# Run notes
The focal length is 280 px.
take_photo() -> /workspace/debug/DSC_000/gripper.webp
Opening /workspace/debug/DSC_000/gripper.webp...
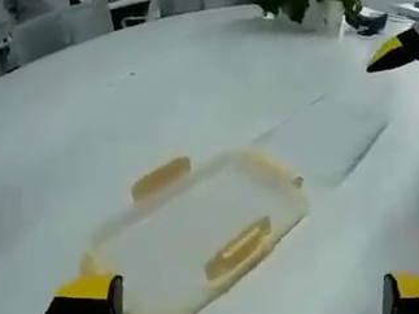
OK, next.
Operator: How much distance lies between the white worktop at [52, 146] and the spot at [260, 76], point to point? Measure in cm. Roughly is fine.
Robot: ~36 cm
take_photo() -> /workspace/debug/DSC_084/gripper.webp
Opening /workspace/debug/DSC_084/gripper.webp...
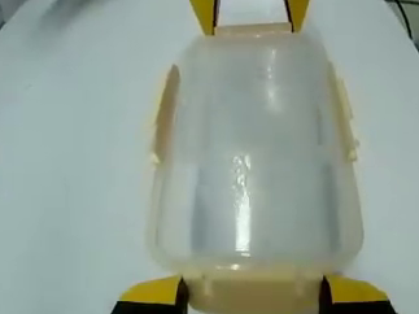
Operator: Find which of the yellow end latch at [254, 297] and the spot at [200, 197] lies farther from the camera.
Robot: the spot at [200, 197]
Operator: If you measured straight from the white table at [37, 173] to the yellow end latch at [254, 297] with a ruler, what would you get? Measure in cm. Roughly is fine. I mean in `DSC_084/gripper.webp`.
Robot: ~31 cm
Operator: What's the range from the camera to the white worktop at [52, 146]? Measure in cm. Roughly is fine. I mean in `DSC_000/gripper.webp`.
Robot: ~35 cm
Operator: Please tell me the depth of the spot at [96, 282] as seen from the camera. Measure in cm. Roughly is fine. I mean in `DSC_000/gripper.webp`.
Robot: ~10 cm
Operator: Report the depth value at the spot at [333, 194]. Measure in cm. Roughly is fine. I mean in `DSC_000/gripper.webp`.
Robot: ~23 cm
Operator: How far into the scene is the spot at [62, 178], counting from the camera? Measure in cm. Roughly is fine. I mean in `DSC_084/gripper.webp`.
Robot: ~28 cm
